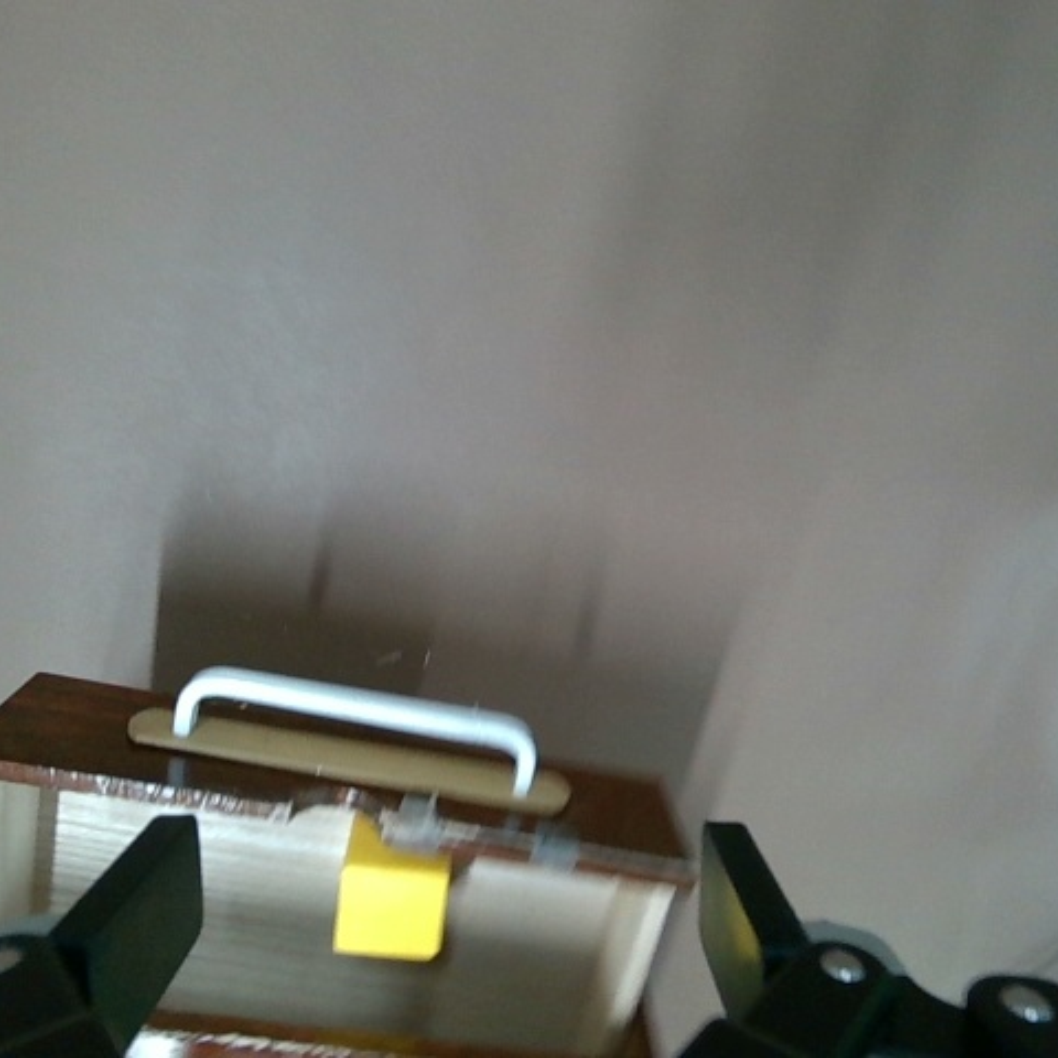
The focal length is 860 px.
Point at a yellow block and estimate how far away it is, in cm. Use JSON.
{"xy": [393, 893], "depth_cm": 39.9}
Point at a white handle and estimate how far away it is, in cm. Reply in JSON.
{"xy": [472, 726], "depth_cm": 39.0}
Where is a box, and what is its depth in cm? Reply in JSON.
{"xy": [560, 898], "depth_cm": 45.9}
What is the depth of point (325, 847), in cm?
44.0
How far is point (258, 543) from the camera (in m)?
0.517
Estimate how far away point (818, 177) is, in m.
0.460
